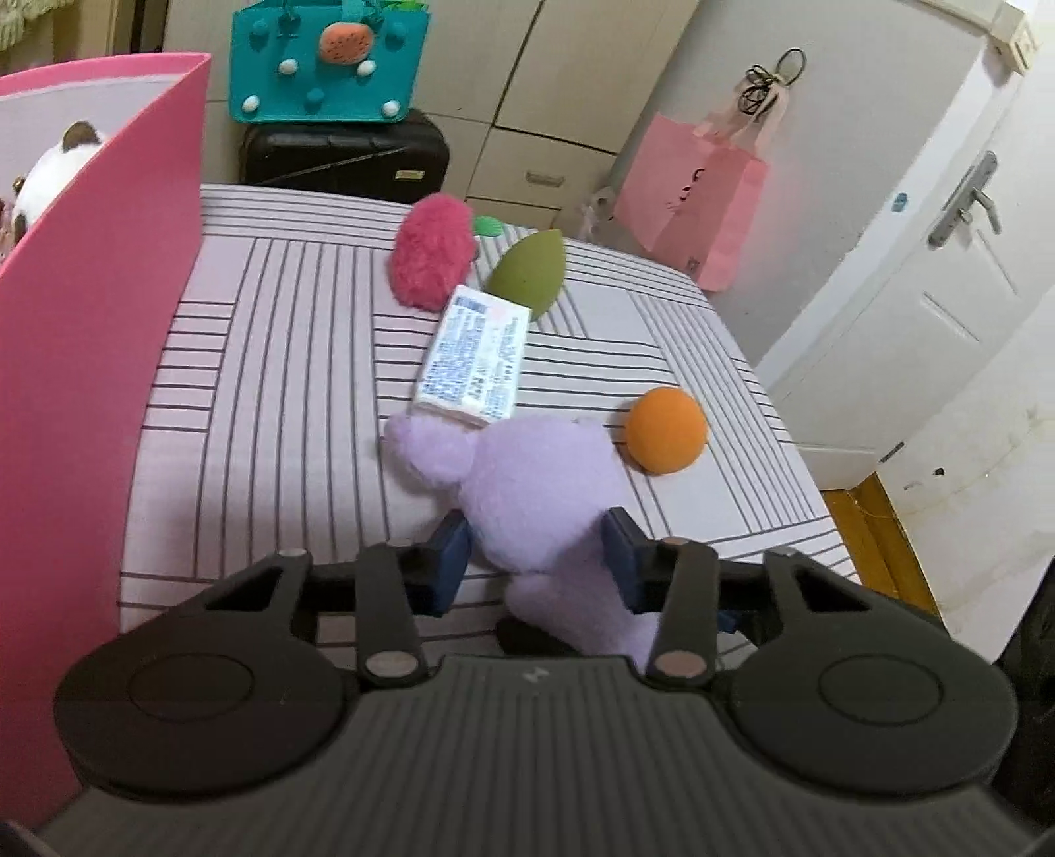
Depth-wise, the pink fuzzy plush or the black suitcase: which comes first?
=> pink fuzzy plush
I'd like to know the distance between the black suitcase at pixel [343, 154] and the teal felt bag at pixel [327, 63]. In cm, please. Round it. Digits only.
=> 16
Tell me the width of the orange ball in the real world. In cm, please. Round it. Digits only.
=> 4
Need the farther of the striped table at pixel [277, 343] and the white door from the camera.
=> white door
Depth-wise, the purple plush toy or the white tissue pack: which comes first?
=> purple plush toy
